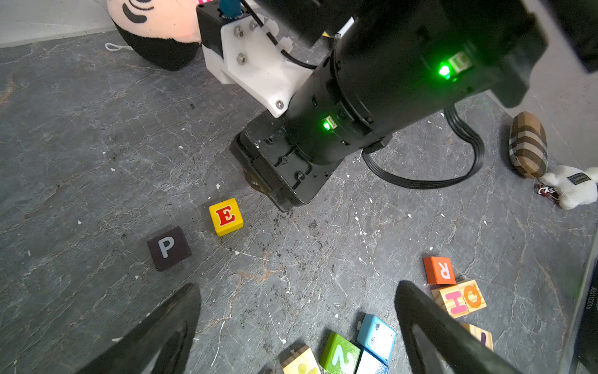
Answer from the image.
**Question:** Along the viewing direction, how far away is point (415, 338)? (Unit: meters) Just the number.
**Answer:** 0.083

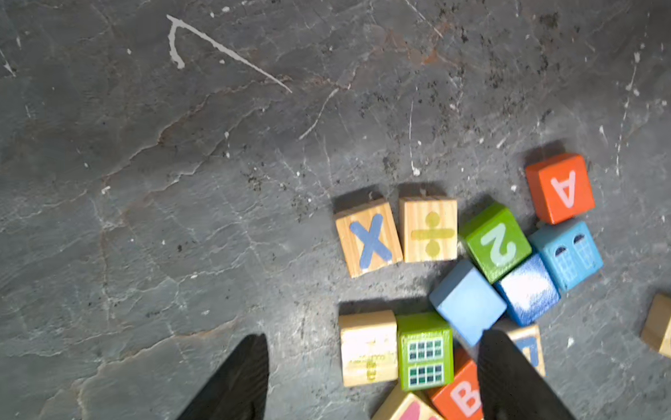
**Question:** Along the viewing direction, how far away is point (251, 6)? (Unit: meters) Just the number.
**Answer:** 0.191

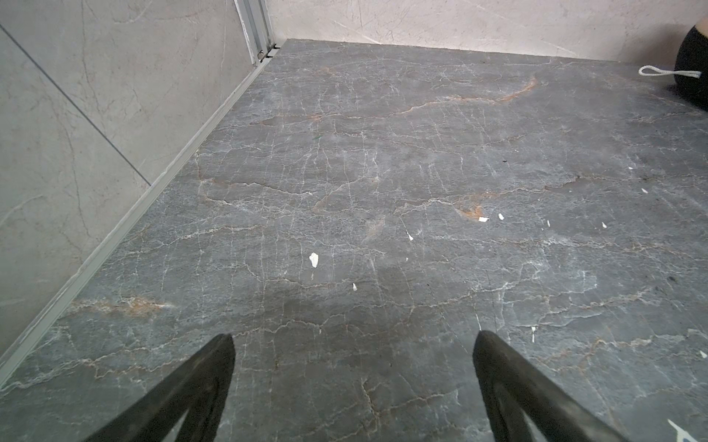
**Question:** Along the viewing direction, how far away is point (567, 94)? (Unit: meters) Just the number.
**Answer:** 0.280

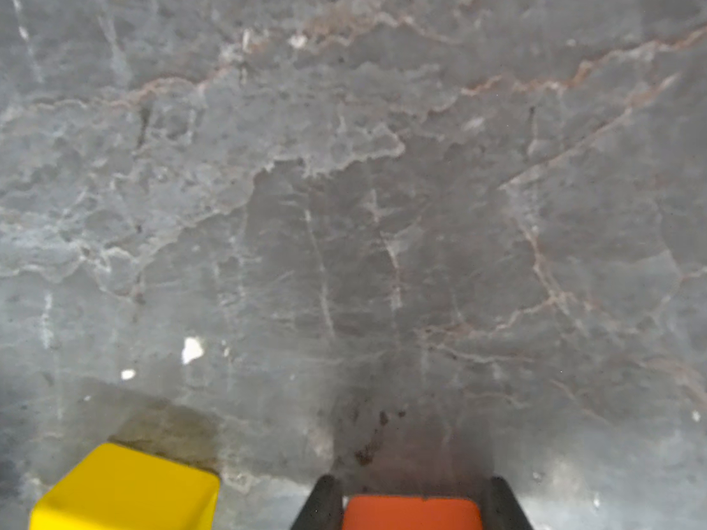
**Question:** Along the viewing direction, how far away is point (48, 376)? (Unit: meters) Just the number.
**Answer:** 0.107

